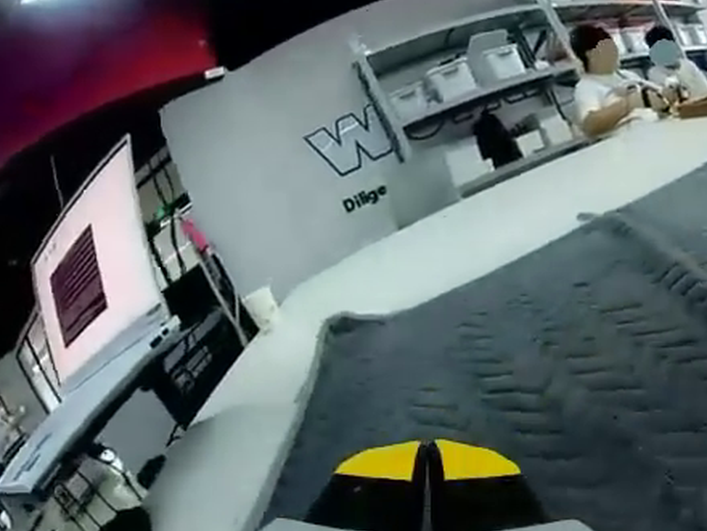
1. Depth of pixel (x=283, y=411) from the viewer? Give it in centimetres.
30.4 centimetres.
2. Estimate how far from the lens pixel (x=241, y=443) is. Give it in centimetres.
28.4 centimetres.
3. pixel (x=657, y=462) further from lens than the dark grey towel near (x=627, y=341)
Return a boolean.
False
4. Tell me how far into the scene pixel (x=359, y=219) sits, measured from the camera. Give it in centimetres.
278.3 centimetres.
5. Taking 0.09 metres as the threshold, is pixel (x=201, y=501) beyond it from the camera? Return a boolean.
True
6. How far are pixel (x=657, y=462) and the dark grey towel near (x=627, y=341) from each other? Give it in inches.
3.3 inches.
